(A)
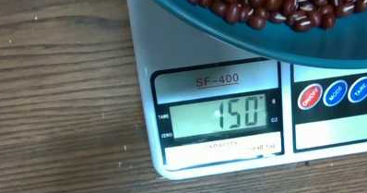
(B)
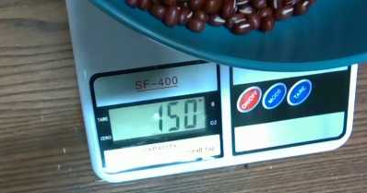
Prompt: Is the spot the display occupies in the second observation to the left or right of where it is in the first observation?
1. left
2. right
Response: 1

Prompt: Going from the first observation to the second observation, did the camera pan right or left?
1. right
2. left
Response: 1

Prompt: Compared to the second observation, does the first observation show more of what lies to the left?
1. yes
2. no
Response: 1

